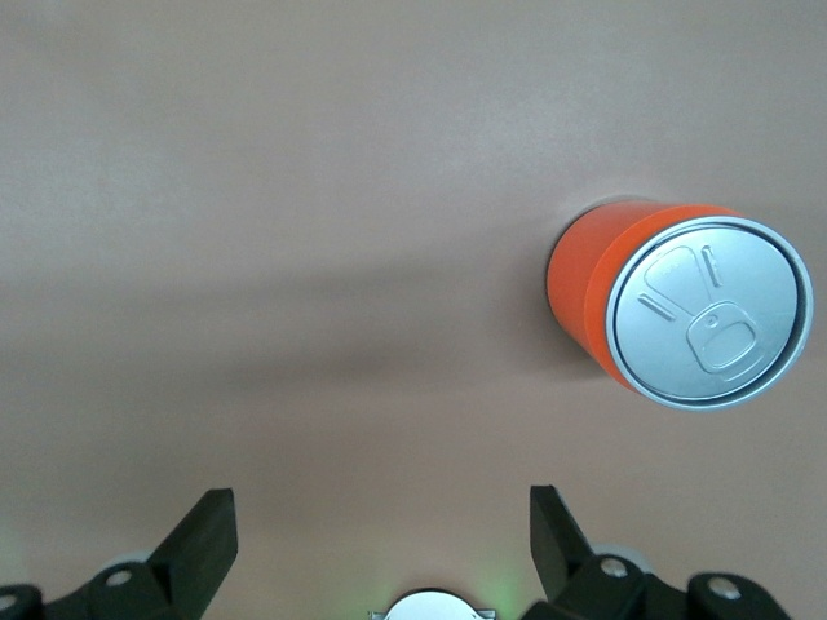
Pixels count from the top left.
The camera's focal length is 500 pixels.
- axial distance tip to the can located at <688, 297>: 242 mm
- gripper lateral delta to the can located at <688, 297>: right by 232 mm
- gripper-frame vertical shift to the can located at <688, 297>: up by 43 mm
